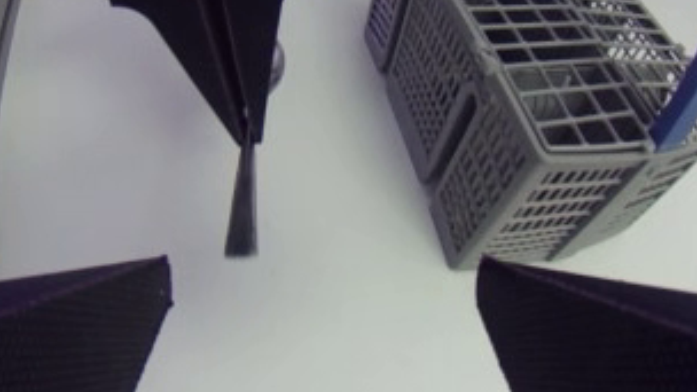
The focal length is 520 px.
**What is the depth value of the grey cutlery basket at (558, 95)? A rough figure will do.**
around 0.21 m

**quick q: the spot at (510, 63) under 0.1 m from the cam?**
no

